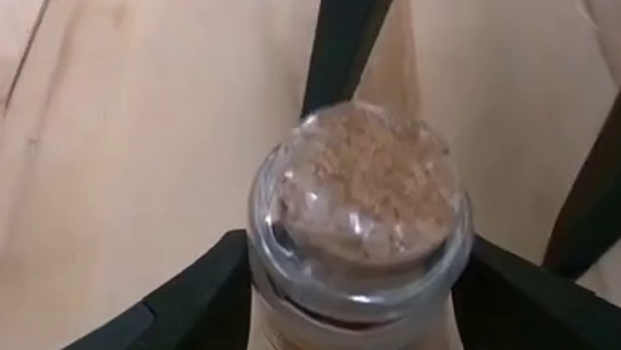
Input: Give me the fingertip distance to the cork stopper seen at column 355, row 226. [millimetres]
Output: Around 32 millimetres, I'd say.
